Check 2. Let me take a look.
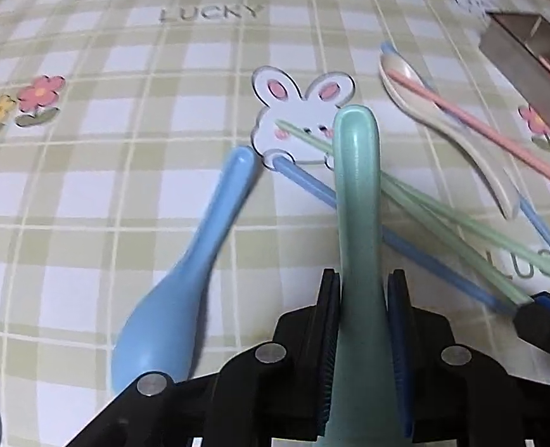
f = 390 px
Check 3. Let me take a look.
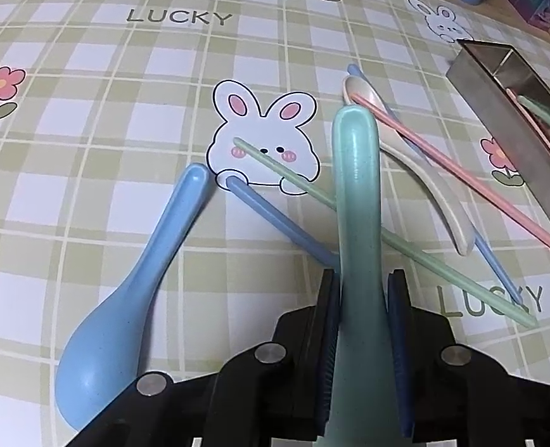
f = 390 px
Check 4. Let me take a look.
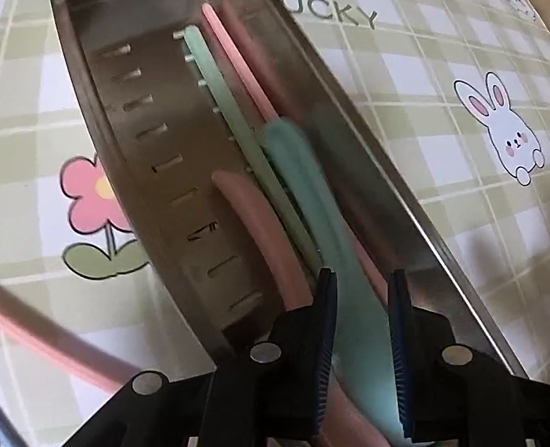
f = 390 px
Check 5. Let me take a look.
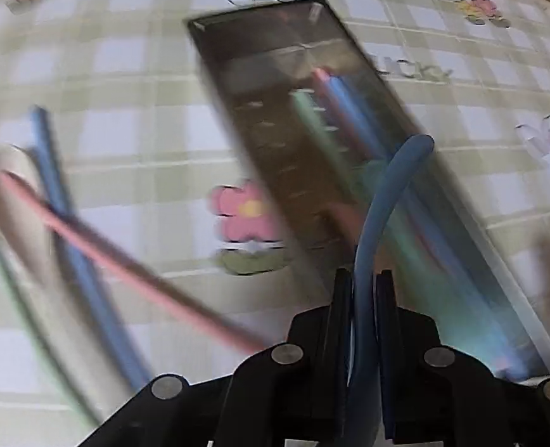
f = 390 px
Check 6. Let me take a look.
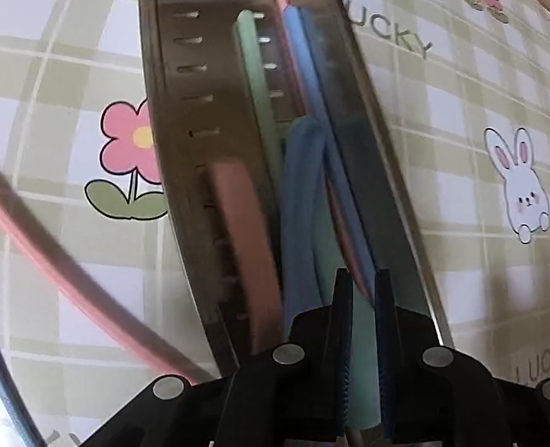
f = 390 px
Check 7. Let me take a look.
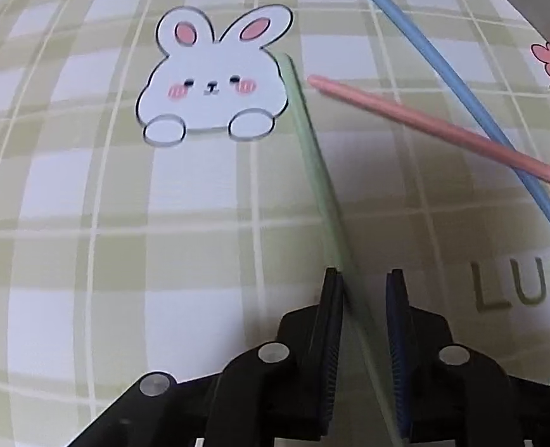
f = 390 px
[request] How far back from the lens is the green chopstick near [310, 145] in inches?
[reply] Approx. 6.1 inches
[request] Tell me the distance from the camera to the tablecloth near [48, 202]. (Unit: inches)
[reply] Approx. 5.8 inches
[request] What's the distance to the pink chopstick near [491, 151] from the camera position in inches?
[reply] Approx. 5.9 inches
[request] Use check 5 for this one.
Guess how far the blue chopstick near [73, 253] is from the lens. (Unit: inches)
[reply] Approx. 7.1 inches
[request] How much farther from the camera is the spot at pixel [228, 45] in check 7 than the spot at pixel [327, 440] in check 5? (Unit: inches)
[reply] 4.2 inches
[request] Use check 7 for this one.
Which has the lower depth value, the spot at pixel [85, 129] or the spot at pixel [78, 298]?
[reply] The spot at pixel [78, 298]
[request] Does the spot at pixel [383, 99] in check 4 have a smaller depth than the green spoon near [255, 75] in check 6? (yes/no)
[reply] No
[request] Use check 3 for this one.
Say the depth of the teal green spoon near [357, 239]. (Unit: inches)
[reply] Approx. 5.1 inches
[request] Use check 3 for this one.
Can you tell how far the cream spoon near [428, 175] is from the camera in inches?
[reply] Approx. 9.1 inches
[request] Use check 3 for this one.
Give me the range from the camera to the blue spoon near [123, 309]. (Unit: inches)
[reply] Approx. 6.5 inches
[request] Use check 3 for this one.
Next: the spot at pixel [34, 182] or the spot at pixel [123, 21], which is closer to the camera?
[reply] The spot at pixel [34, 182]
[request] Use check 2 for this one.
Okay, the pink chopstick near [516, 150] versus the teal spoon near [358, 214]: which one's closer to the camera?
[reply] The teal spoon
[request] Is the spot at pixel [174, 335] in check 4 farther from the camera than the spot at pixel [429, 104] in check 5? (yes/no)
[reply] No
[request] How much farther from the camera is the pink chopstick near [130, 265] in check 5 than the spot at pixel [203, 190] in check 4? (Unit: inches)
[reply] 1.1 inches
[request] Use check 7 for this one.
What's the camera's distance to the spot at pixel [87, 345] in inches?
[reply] Approx. 5.0 inches
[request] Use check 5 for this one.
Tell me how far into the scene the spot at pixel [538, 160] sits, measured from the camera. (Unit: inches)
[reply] Approx. 10.4 inches
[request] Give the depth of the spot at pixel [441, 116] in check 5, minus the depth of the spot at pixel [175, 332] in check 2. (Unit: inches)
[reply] 3.7 inches
